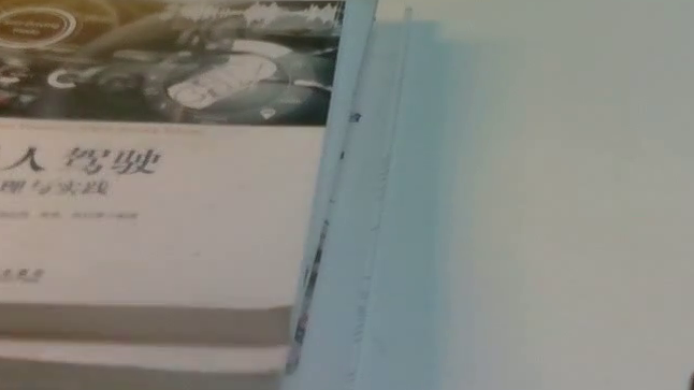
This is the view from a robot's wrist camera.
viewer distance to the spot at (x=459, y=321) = 301 mm
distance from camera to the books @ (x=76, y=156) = 313 mm
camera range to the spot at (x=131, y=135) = 321 mm
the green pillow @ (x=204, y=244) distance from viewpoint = Not in this picture
